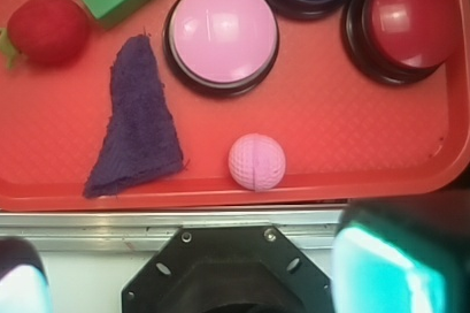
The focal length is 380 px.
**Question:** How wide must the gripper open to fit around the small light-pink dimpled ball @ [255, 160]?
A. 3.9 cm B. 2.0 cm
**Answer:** A

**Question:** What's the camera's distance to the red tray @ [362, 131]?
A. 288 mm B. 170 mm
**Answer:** A

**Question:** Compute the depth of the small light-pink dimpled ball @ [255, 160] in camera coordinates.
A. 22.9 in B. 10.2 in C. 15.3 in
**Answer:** B

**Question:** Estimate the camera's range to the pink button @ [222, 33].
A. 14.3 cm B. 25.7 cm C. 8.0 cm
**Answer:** B

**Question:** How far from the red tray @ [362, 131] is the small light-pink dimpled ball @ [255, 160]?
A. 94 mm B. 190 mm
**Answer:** A

